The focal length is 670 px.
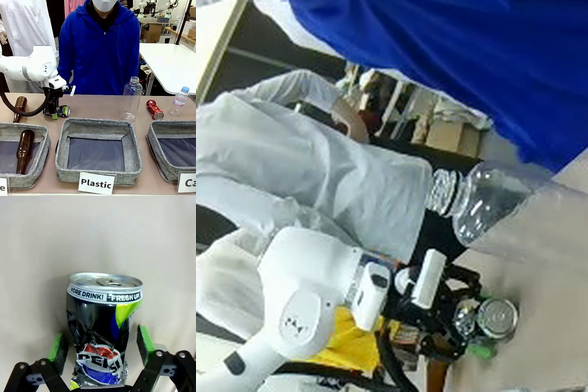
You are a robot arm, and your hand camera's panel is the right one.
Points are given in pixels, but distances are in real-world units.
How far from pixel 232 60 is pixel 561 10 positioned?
4.520m

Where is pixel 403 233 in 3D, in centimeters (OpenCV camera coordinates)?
(2.5, 8.5, 155.9)

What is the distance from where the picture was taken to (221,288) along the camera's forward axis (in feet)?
8.494

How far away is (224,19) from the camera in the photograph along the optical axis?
4.989m

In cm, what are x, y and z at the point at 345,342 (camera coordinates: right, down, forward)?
(-19.8, 60.2, 274.8)

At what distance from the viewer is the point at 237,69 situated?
4919mm

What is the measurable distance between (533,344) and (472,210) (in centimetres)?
33.0

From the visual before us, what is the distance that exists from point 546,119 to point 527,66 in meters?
0.113

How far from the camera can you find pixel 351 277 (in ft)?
2.959

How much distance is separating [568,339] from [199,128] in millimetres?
1013

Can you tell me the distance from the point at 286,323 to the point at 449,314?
0.230m

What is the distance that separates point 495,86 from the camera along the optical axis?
81.8 cm

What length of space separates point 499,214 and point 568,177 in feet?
1.094

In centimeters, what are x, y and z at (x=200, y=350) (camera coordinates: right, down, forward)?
(-168.3, 128.9, 561.2)

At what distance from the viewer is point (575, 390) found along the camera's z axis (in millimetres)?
668

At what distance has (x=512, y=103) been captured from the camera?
84.0cm

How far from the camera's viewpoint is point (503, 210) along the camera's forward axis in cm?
58.2

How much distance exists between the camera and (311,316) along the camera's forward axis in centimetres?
90.4
